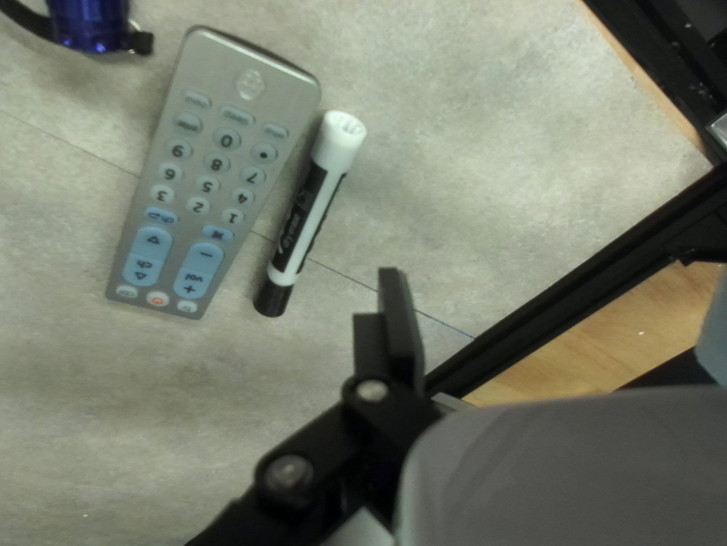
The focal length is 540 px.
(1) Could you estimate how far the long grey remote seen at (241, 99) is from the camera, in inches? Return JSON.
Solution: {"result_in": 7.4}
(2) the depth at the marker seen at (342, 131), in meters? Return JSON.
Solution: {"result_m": 0.216}
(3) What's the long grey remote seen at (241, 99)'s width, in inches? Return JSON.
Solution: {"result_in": 1.9}
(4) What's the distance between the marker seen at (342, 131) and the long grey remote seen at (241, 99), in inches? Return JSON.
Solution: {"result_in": 1.7}
